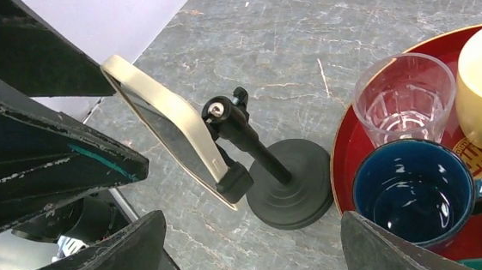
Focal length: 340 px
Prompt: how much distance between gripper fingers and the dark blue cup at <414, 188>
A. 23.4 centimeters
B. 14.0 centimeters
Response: A. 23.4 centimeters

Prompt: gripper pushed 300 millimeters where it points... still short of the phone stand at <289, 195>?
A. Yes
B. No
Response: B. No

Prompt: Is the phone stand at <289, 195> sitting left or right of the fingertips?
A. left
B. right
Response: B. right

